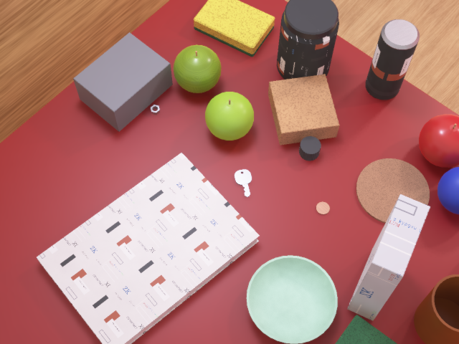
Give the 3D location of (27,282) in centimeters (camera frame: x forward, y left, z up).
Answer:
(94.5, 27.0, -14.8)

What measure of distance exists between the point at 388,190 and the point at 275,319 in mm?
252

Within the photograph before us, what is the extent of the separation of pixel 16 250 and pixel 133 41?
0.351 meters

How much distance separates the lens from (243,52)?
1.121m

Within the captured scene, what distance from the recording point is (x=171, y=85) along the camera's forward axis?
1091mm

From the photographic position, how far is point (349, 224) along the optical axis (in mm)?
987

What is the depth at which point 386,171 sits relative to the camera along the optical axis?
1.022 meters

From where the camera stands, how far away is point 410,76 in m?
2.022

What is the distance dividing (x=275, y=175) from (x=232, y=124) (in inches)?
3.88

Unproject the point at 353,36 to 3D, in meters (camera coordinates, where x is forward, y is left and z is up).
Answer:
(2.088, -0.366, 0.402)

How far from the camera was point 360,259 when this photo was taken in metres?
0.963

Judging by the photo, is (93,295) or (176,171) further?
(176,171)

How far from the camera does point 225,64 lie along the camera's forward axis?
1.112m

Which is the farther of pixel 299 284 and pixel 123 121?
pixel 123 121

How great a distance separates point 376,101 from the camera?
108.3 cm

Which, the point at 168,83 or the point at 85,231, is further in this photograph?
the point at 168,83

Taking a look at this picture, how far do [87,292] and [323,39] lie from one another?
1.555 feet
